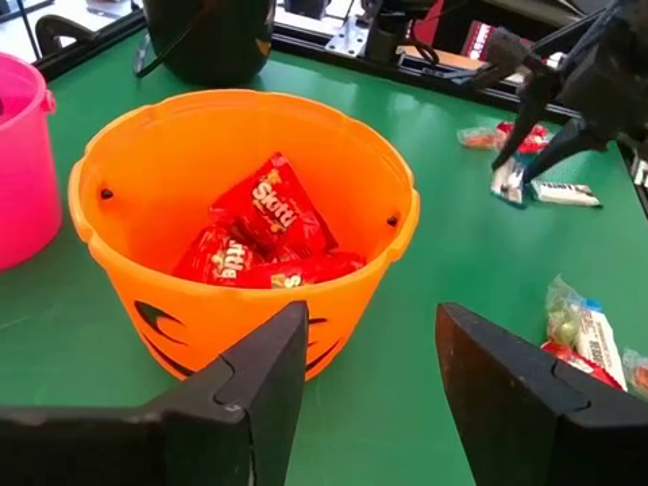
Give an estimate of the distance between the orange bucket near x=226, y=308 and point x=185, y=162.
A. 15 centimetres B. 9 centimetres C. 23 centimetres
A.
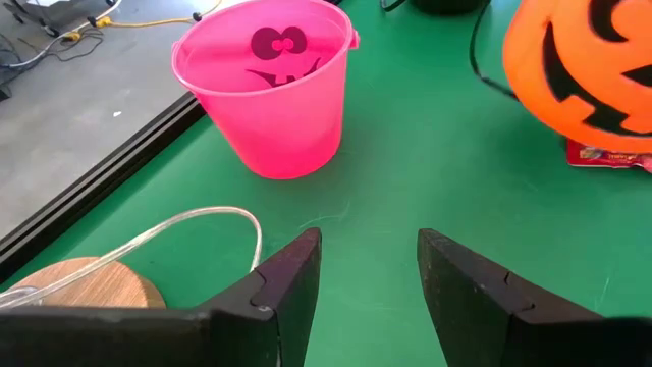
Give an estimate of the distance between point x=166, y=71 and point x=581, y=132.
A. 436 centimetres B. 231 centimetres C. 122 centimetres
B.
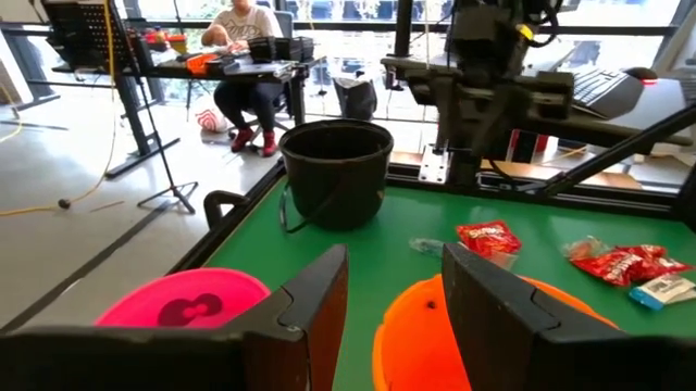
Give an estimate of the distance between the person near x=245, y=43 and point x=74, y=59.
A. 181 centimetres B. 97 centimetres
B.
